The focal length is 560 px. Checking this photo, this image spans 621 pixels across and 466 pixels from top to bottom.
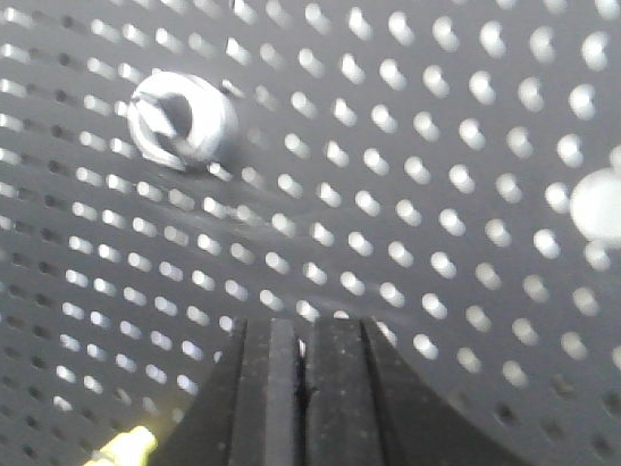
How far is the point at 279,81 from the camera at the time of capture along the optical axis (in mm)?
226

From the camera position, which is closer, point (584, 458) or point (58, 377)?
point (584, 458)

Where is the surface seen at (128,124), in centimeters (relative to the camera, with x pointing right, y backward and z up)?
(-8.2, -25.1, 4.9)

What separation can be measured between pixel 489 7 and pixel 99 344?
0.223 metres

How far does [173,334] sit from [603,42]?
205 millimetres

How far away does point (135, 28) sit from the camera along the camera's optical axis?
0.794 ft

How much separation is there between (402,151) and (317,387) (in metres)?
0.141

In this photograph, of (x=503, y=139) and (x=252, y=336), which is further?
(x=503, y=139)

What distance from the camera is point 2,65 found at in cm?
27.4

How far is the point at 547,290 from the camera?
20.3cm

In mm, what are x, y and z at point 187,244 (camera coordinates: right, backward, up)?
(-54, -249, -5)

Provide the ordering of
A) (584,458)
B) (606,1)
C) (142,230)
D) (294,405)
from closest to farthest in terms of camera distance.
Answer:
(294,405), (606,1), (584,458), (142,230)

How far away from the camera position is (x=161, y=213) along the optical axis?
252 mm

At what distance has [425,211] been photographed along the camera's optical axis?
0.701 ft

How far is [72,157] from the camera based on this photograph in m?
0.266

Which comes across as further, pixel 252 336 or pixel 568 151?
pixel 568 151

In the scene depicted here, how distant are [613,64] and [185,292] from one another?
0.188 m

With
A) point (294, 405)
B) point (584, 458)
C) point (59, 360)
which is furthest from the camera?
point (59, 360)

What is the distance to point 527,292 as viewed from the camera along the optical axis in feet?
0.674

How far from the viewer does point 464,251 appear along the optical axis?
0.211 m

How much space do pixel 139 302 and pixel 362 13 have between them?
16.0 centimetres

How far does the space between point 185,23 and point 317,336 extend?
0.175 metres

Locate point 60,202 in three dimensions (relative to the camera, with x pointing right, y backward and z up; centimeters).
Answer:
(-12.0, -27.1, 1.5)
